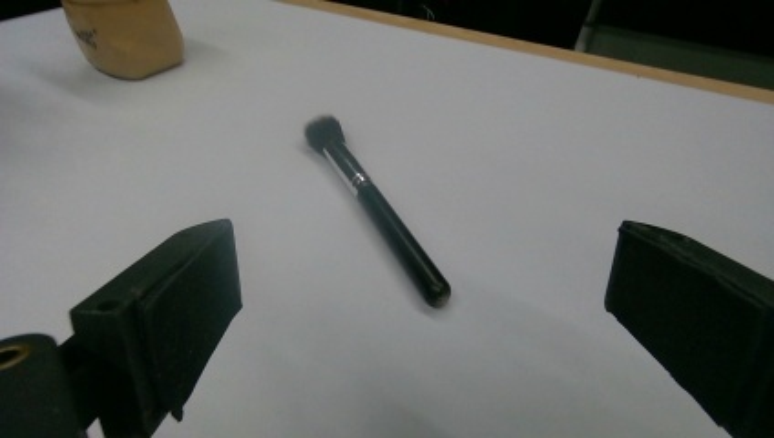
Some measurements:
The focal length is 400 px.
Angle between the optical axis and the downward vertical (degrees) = 47
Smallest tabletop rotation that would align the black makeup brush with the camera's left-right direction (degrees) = 61
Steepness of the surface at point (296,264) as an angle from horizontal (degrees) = 0
